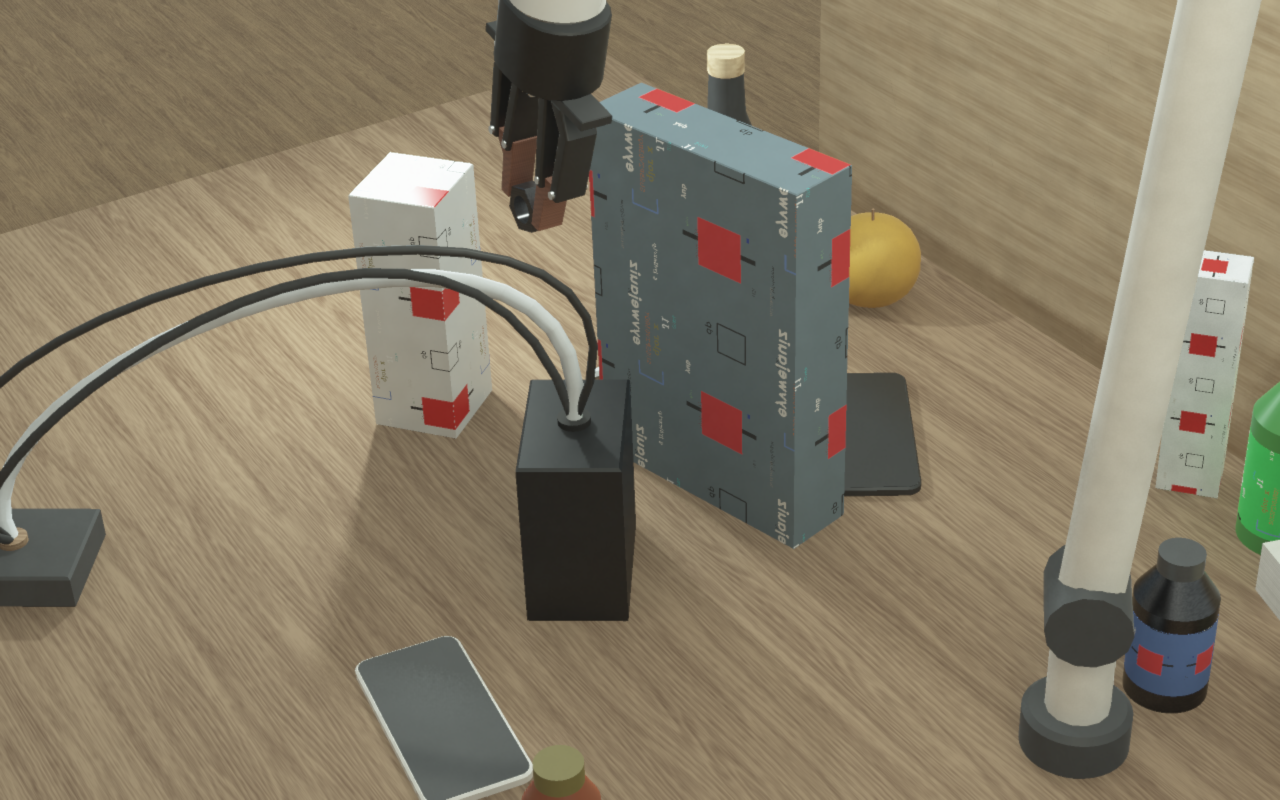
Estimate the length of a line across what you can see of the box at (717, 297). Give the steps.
Real span ≈ 29.8 cm
Edge pixels: (712, 504), (722, 114)
Span in the image = √((722 - 712)² + (504 - 114)²) = 390 px
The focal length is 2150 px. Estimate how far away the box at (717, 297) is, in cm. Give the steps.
Distance from the camera = focal length × real span / span in the image = 2150 × 29.8 / 390 = 164.3 cm
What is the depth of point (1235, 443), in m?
2.078
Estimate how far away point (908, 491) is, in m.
1.610
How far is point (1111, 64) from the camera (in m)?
2.053
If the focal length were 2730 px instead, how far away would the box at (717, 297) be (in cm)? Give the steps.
Distance from the camera = focal length × real span / span in the image = 2730 × 29.8 / 390 = 208.6 cm
